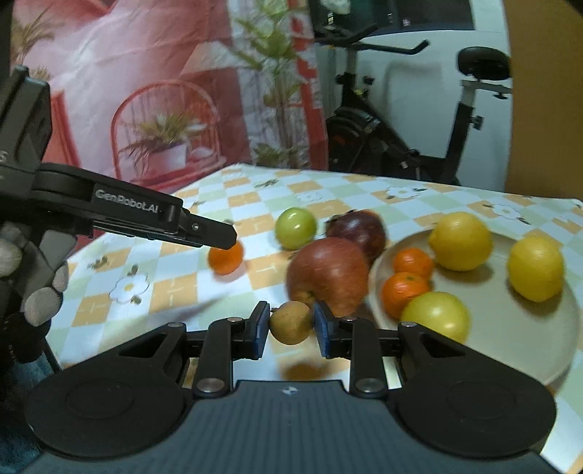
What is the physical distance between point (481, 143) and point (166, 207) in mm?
1286

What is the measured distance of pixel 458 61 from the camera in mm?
583

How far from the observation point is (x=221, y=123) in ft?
3.105

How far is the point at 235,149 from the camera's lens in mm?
1021

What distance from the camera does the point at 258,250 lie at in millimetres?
319

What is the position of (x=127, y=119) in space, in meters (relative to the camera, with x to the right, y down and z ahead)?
(-0.553, -0.412, 0.737)

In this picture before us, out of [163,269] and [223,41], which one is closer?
[163,269]

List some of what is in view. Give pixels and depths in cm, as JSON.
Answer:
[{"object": "red apple", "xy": [328, 272], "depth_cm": 17.9}, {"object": "loose orange", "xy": [226, 259], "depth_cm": 26.9}, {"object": "beige plate", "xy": [510, 328], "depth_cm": 15.6}, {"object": "yellow-green fruit", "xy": [435, 315], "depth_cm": 14.3}, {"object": "green apple", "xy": [295, 228], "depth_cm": 28.7}, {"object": "small brown-yellow fruit", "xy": [290, 323], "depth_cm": 12.4}]

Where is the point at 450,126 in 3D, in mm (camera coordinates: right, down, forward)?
(746, -529, 1027)

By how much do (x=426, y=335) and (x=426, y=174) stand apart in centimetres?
107.9

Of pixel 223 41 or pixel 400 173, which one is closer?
pixel 223 41

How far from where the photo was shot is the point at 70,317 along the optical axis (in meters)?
0.236

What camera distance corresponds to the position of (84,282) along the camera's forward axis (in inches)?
11.74

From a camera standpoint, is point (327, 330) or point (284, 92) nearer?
point (327, 330)

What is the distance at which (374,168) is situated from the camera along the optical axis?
3.913 ft

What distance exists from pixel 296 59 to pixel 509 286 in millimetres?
1164

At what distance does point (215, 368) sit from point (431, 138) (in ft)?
4.575

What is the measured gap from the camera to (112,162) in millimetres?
764
